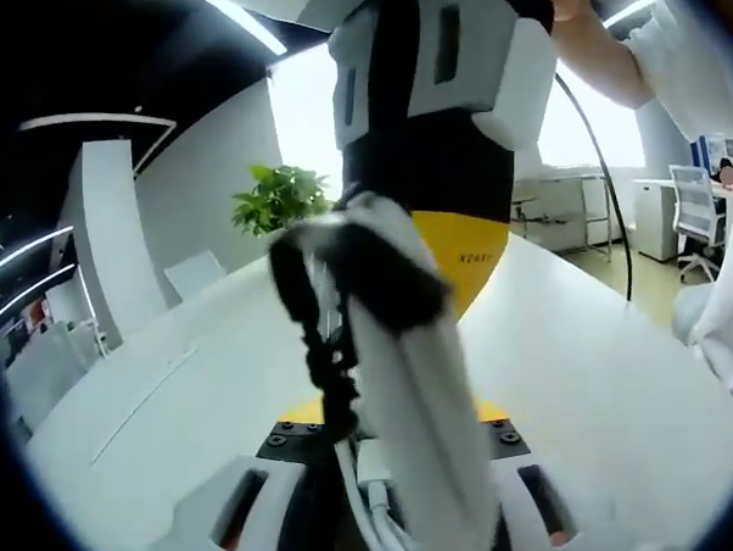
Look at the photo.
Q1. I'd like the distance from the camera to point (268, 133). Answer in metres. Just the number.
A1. 2.112

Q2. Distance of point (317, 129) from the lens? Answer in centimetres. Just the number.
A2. 211.1

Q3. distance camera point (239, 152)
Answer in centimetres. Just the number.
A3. 218.5

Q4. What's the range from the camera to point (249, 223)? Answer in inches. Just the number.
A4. 32.6

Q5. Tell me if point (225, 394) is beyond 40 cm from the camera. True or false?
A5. false

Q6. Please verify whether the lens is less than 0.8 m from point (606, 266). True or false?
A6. false

